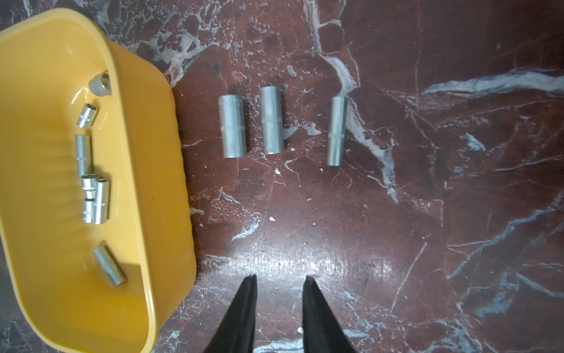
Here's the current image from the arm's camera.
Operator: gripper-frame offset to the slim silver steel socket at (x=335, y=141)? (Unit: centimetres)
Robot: right by 4.2, up by 4.2 and forward by 8.0
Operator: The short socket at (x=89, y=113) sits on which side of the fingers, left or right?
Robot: left
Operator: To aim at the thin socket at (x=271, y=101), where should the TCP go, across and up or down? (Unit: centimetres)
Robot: left by 0.6 and up by 6.7
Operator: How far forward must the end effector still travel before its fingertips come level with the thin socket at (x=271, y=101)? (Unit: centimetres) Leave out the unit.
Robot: 9.6
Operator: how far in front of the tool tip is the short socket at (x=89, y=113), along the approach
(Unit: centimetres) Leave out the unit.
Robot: 14.6
